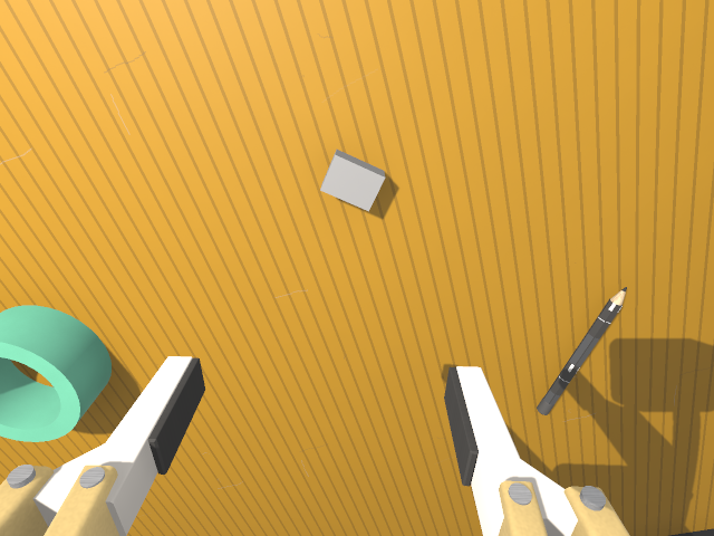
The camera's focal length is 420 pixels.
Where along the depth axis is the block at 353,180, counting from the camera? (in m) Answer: 0.281
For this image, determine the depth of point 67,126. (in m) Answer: 0.284
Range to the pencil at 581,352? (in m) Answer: 0.357
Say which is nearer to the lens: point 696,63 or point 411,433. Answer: point 696,63
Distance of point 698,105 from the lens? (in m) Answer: 0.275
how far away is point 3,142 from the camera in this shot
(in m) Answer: 0.289
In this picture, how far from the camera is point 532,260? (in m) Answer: 0.328
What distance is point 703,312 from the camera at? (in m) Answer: 0.348
